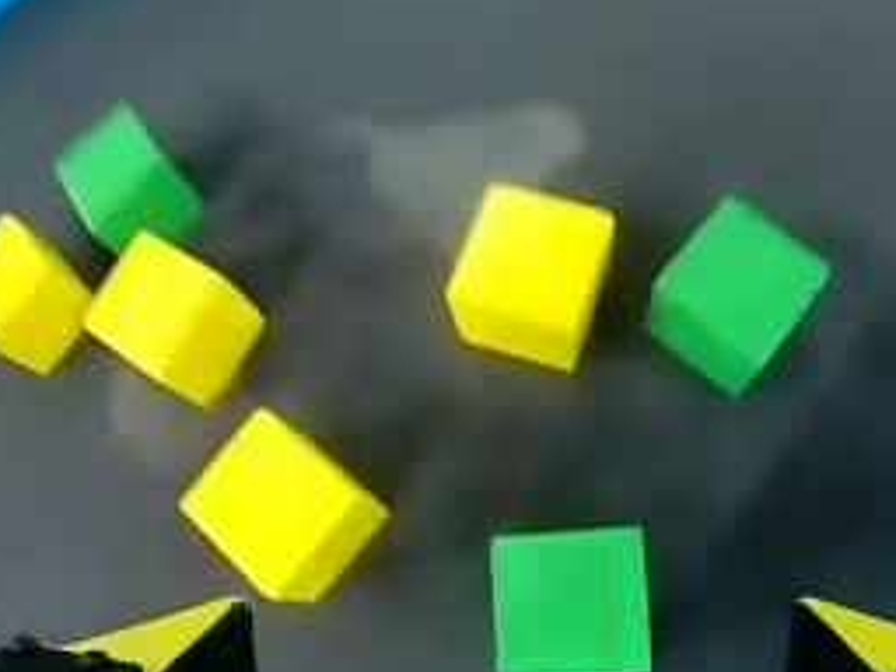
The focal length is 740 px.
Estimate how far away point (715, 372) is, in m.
0.17
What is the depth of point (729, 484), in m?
0.17
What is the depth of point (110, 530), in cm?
17.3
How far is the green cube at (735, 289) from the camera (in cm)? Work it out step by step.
Physical size: about 3.7 cm
Edges: (685, 357), (781, 229)
Size in the image = sqrt((781 - 685)^2 + (357 - 229)^2) = 160 px
Distance = focal length * physical size / size in the image = 740 * 3.7 / 160 = 17.1 cm
